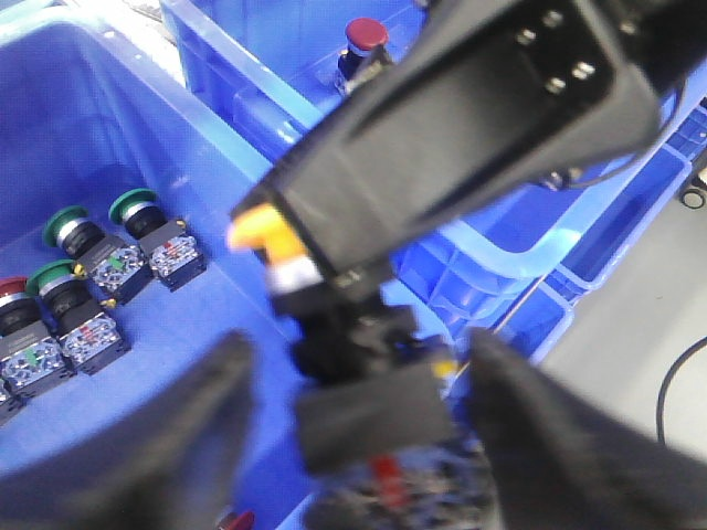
**Question:** What's the depth of the point at (76, 72) in this frame, in cm? Just the number.
**Answer:** 36.4

**Question:** What's the distance between the point at (686, 203) and the point at (76, 72), in cm? Just the number.
**Answer:** 175.6

**Question:** Say the depth of the point at (167, 96). (Unit: cm) Just the number.
**Answer:** 31.3

**Question:** Depth estimate for the point at (262, 438), please. (Unit: cm) Just the number.
**Answer:** 37.6

**Question:** Camera-wise, the point at (513, 178) or the point at (235, 175), which is closer?
**Answer:** point at (513, 178)

